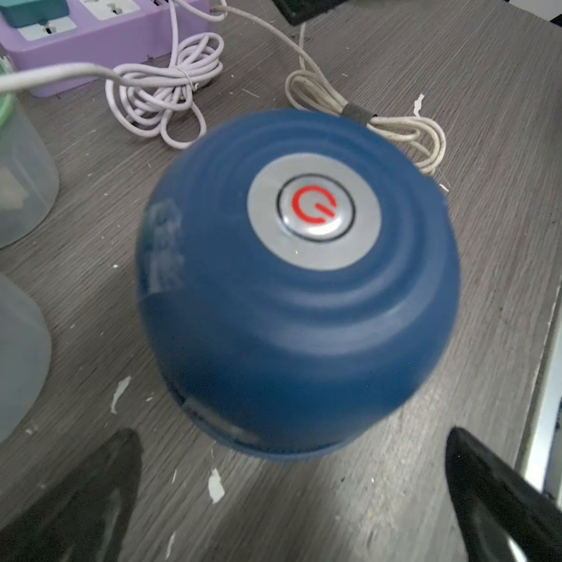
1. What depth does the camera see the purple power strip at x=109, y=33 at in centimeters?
23.3 cm
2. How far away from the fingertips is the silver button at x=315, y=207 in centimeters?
6.8 cm
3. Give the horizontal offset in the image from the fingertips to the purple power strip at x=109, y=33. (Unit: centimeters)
left: 13.1 cm
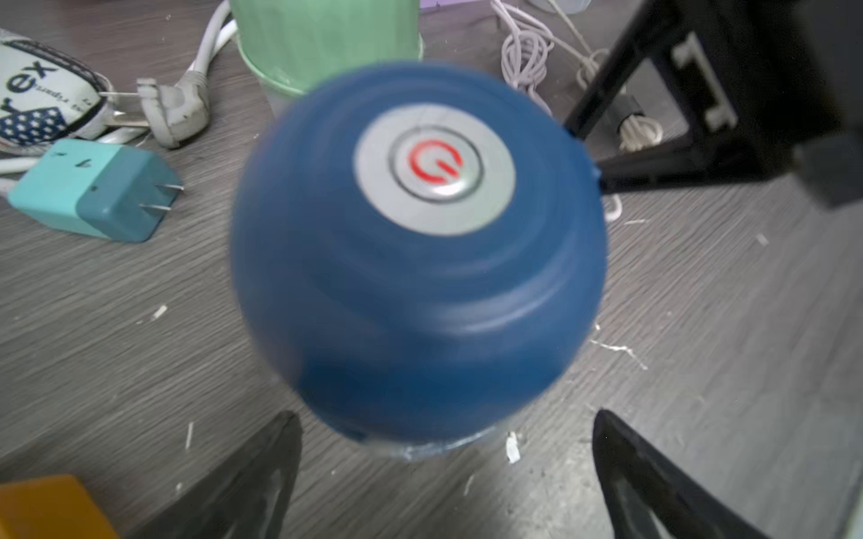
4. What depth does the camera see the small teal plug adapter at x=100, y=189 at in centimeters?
13.9 cm
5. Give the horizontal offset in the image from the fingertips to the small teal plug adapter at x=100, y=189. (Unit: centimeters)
left: 15.7 cm
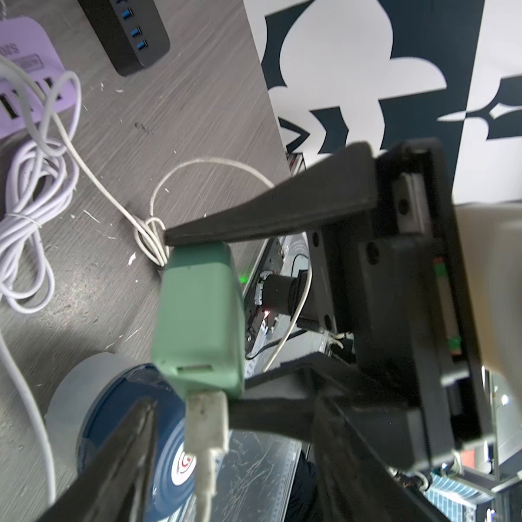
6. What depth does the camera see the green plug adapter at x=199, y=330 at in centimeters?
8.2 cm
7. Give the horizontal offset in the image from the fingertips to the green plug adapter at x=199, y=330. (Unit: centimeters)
left: 0.8 cm
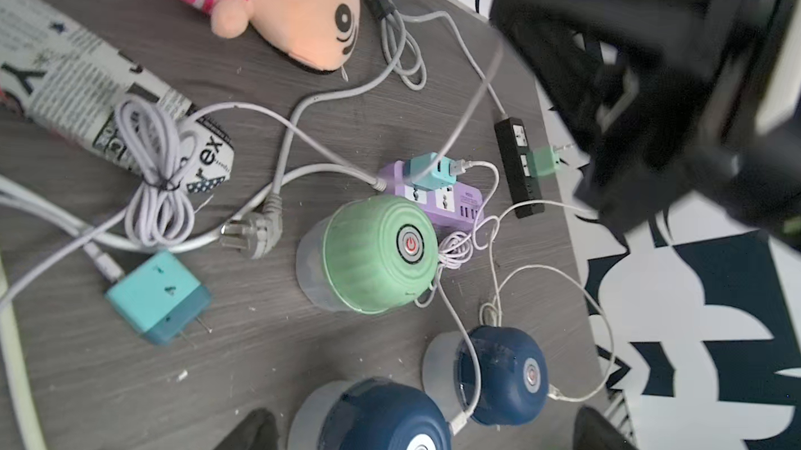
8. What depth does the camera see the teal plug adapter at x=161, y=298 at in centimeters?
24.0 cm
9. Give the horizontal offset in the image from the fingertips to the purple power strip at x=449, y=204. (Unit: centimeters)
right: 4.1 cm
